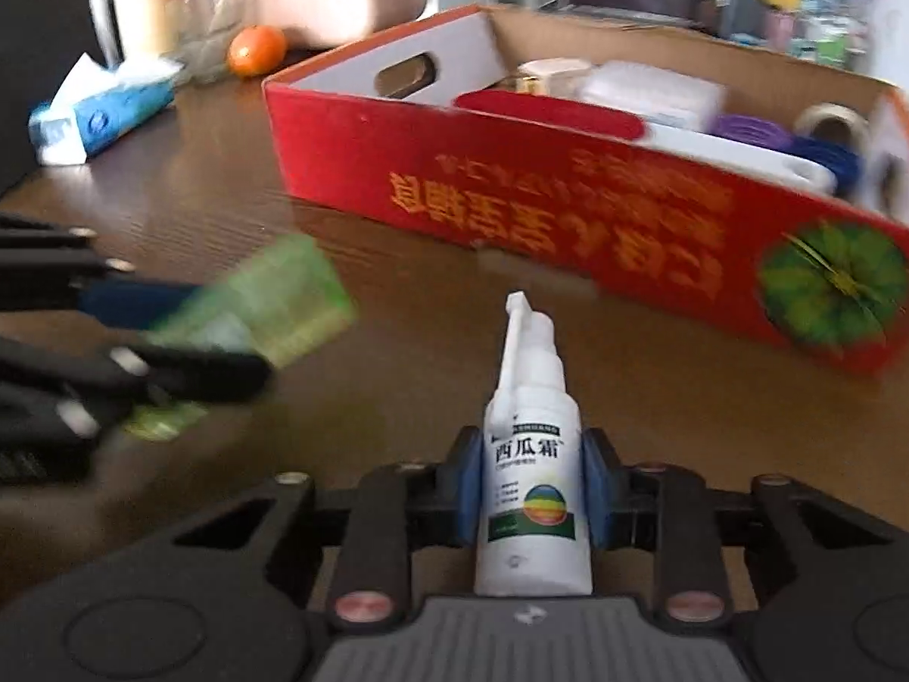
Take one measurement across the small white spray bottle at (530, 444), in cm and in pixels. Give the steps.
Actual size ≈ 2.2 cm
Opposite edges: (484, 444), (580, 444)
Size in the image = 580 - 484 = 96 px
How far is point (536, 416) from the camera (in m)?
0.131
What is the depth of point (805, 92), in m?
0.339
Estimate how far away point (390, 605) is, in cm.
5.6
